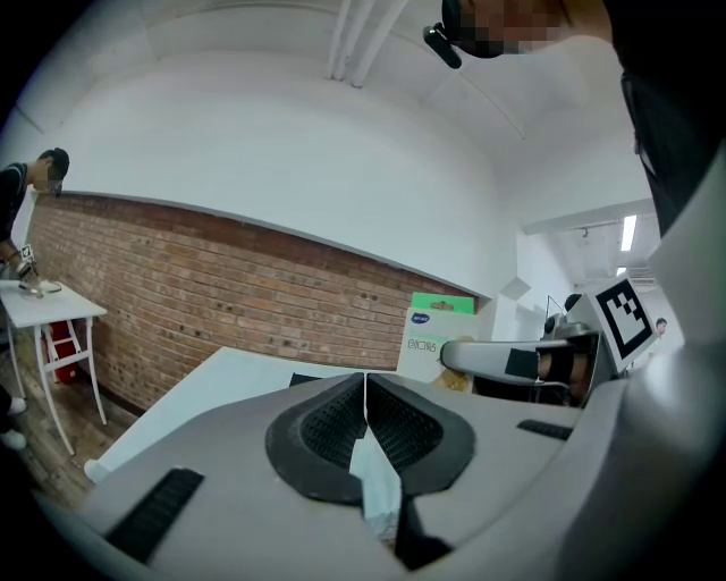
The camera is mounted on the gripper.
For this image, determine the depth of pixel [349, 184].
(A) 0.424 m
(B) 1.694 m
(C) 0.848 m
C
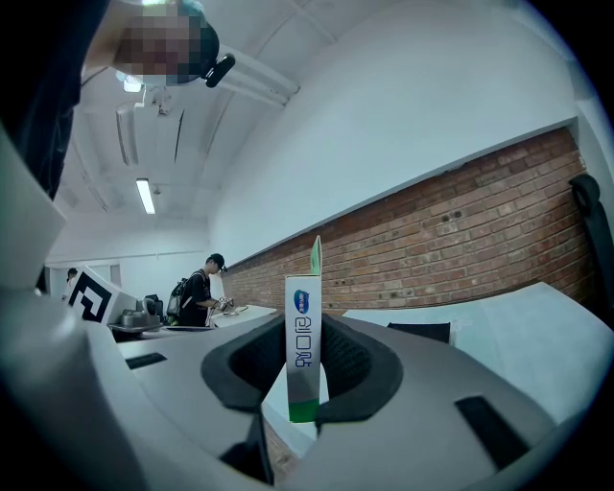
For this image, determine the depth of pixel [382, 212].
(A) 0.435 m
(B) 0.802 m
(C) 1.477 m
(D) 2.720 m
B
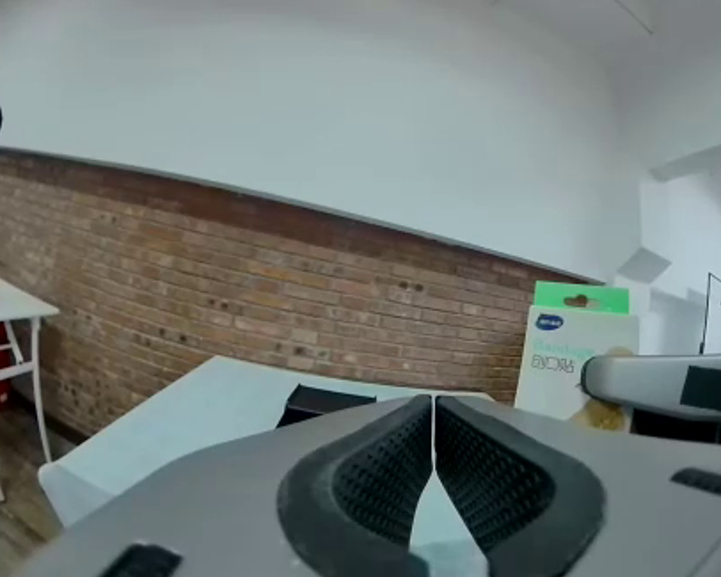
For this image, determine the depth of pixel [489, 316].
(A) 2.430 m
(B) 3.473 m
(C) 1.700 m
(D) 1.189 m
D
